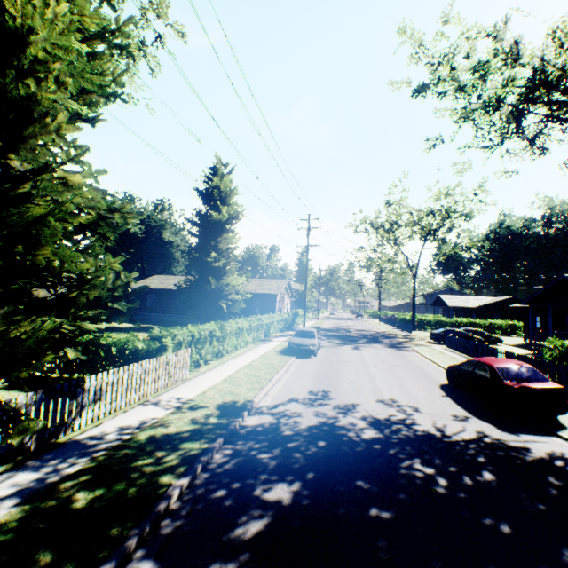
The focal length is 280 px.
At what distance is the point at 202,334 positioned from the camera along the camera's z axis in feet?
46.0

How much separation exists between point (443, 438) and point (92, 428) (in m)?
9.00

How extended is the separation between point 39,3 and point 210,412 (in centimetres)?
937

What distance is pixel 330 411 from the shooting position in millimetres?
9180

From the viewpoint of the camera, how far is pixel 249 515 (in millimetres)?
4555

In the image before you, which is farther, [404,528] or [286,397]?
[286,397]

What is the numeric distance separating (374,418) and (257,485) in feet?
15.7

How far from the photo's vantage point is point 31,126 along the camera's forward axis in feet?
16.1

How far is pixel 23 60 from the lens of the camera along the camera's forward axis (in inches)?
179

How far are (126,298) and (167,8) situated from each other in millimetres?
19965

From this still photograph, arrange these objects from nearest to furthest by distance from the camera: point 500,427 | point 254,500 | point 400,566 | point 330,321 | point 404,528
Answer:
1. point 400,566
2. point 404,528
3. point 254,500
4. point 500,427
5. point 330,321

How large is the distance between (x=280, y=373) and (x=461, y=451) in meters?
7.89

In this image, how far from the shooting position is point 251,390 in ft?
34.9

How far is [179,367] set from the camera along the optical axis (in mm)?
11852

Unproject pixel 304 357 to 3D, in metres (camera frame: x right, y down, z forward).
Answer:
(1.35, 4.73, 18.36)

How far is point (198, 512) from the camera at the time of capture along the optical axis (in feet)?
15.0

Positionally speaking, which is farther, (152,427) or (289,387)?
(289,387)

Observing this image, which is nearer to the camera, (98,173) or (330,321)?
(98,173)

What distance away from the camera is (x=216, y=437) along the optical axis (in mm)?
6812

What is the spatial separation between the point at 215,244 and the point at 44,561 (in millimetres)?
30671

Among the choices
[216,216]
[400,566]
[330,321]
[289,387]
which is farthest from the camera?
[330,321]

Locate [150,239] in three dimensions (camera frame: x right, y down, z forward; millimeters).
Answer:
(-24721, -8295, 52562)

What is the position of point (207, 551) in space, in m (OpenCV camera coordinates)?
(-1.04, 3.64, 3.86)
